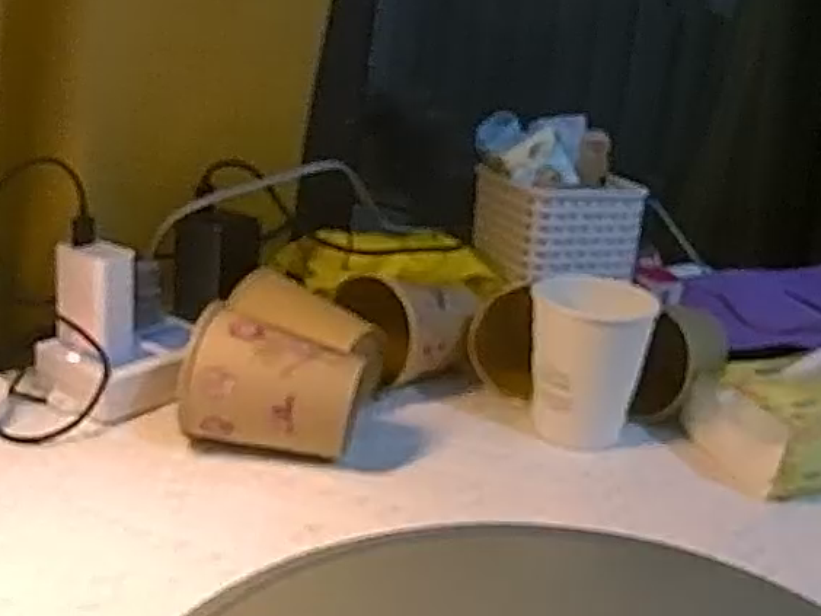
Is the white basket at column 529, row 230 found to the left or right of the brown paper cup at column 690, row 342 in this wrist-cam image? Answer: left
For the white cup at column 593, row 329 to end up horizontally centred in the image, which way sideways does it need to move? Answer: left
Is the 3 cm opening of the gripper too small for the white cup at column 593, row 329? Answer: yes
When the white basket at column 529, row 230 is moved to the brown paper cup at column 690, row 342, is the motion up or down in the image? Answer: down
